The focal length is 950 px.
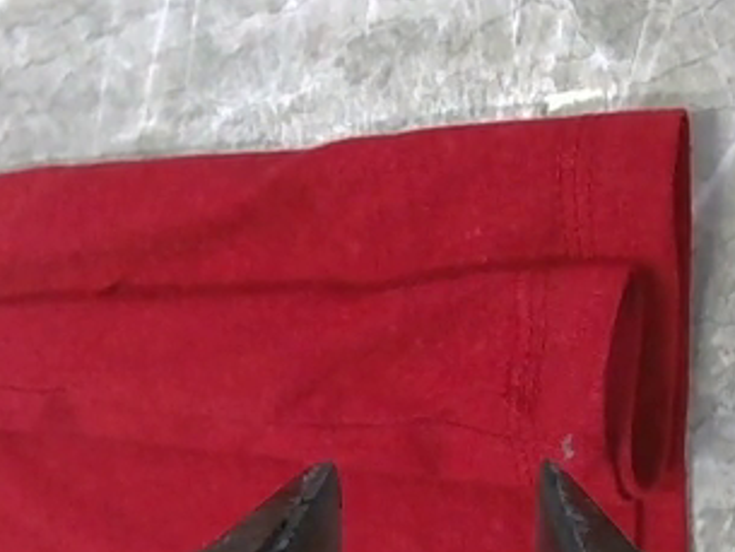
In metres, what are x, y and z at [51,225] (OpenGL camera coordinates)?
(-0.089, 0.014, -0.281)

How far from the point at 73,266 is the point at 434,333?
0.119 m

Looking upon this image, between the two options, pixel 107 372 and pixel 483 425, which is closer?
pixel 483 425

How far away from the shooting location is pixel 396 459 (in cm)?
22.4

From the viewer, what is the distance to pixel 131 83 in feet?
0.914

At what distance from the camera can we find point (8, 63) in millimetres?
304

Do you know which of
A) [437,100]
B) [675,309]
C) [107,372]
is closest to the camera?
[675,309]

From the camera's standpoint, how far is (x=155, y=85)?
0.898 ft

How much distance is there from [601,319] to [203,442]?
118 millimetres

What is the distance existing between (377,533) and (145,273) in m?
0.095

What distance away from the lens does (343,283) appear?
9.25 inches

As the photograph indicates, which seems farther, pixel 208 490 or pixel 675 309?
pixel 208 490

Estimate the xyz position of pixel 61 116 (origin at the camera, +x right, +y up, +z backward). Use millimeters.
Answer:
(-89, 46, -294)

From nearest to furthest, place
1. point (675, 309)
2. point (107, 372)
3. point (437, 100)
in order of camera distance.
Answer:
point (675, 309), point (437, 100), point (107, 372)

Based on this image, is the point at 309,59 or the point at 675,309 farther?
the point at 309,59

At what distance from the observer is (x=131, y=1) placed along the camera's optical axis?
27.5 cm

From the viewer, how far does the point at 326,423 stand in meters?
0.231

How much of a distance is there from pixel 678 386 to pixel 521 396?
34 mm

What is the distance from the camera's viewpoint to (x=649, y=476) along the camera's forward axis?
0.638 feet

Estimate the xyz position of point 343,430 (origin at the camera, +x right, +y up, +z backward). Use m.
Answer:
(-0.006, -0.037, -0.229)

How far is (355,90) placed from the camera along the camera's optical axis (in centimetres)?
23.9

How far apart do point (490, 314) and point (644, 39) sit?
0.066m

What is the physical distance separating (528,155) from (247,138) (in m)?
0.086
